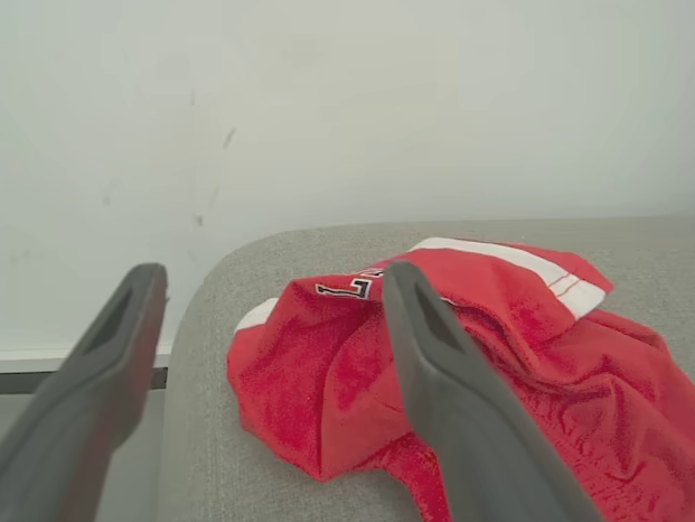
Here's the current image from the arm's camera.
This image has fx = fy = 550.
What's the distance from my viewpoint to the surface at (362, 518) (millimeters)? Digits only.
223
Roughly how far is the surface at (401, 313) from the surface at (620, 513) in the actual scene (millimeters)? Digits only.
137
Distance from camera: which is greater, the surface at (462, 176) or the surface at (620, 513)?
surface at (462, 176)
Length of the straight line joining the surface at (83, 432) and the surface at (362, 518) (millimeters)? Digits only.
181
